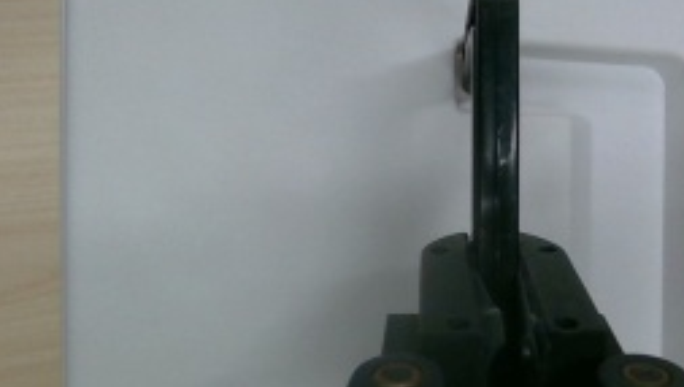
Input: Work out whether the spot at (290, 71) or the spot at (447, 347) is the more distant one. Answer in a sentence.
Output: Depth comparison of the spot at (290, 71) and the spot at (447, 347): the farther is the spot at (290, 71).
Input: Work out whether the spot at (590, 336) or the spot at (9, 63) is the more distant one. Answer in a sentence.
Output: Depth comparison of the spot at (590, 336) and the spot at (9, 63): the farther is the spot at (9, 63).
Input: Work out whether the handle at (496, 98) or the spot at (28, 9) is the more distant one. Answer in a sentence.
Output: Depth comparison of the handle at (496, 98) and the spot at (28, 9): the farther is the spot at (28, 9).
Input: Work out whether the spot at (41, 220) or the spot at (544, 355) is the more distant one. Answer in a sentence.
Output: Depth comparison of the spot at (41, 220) and the spot at (544, 355): the farther is the spot at (41, 220).
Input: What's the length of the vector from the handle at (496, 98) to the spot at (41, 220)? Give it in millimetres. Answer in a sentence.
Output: distance from the handle at (496, 98) to the spot at (41, 220) is roughly 270 mm
